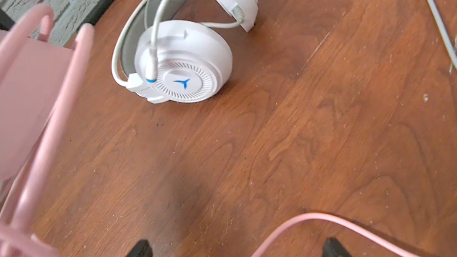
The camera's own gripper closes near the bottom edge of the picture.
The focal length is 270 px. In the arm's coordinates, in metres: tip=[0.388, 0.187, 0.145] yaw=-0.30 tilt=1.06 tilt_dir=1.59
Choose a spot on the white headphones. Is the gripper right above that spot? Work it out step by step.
White headphones: at (179, 56)
Going straight down, the gripper lands at: (324, 255)
Gap right in the picture ≈ -0.088 m
Gap up in the picture ≈ 0.150 m
Picture right, in the arm's axes = (cos(yaw), sin(yaw)) = (cos(-0.30), sin(-0.30)) = (0.955, -0.296)
Picture up, in the arm's axes = (-sin(yaw), cos(yaw)) = (0.296, 0.955)
Move = gap right × picture right + gap up × picture up = -0.088 × (0.955, -0.296) + 0.150 × (0.296, 0.955) = (-0.040, 0.169) m
Target = tip + move = (0.388, 0.187) + (-0.040, 0.169) = (0.348, 0.356) m
Distance to move = √((-0.040)² + 0.169²) = 0.174 m
Lined up (within 0.02 m)? 0.174 ≥ 0.02, so no
